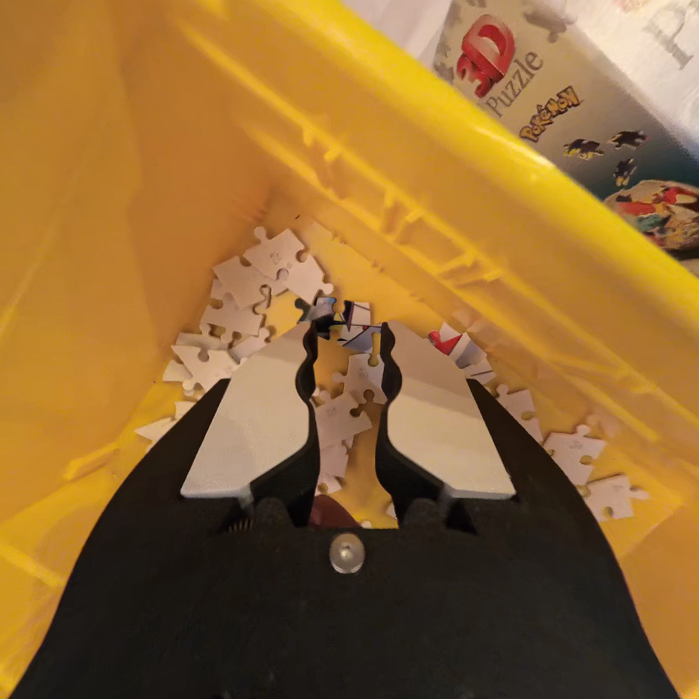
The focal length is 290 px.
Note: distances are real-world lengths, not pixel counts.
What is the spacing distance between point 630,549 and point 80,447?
0.289 m

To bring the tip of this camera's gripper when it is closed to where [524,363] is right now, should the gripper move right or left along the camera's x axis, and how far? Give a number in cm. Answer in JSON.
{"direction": "right", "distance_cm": 7.2}

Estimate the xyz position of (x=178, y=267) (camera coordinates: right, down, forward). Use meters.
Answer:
(-0.070, -0.034, 0.120)

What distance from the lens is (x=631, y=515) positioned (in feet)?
0.502

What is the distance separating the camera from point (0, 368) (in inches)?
3.34

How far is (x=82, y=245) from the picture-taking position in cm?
8.2

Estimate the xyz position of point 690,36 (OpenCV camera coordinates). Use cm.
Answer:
(9.1, -8.4, 7.9)

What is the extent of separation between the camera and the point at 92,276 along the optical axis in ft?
0.298

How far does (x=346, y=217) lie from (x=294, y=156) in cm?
2.5

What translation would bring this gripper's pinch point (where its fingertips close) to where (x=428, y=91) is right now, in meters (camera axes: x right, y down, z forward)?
(0.011, -0.026, -0.102)

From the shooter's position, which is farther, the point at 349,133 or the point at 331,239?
the point at 331,239

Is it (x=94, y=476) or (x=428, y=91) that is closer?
(x=428, y=91)

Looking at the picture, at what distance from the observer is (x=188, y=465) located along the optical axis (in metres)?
0.067

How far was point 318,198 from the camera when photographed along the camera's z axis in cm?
10.5

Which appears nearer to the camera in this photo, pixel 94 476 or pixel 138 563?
pixel 138 563

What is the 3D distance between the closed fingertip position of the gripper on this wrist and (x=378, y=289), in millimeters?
23

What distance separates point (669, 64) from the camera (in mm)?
80

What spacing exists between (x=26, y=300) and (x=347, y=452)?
0.135 m

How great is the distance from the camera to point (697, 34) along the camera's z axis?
7.8 cm

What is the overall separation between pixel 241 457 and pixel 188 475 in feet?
0.038

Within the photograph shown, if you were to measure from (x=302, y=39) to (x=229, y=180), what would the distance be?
0.079 m

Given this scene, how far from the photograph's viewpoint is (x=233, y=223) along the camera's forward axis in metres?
0.129

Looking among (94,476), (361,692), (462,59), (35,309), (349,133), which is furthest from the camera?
(94,476)

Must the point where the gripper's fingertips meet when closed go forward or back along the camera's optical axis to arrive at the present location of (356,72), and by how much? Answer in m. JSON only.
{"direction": "back", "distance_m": 0.100}

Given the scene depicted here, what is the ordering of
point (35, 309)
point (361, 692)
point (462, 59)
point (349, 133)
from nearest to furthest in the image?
point (361, 692)
point (349, 133)
point (35, 309)
point (462, 59)

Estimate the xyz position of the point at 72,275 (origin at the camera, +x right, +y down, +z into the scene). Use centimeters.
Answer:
(-8.0, -2.1, 8.5)

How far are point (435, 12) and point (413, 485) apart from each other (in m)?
0.180
